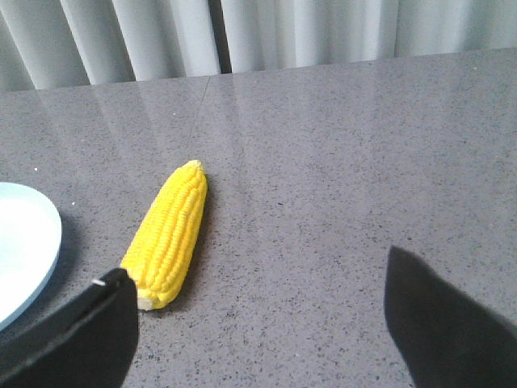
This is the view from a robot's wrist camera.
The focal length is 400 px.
**Question:** Does the plate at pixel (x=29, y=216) appear on the left or right relative to the tool tip?
**Answer:** Left.

**Question:** If we only count the gripper's forward direction, how far is the plate from the fingertips?
**Answer:** About 0.277 meters.

**Question:** Please report the distance between the fingertips and the corn.
**Answer:** About 0.208 meters.

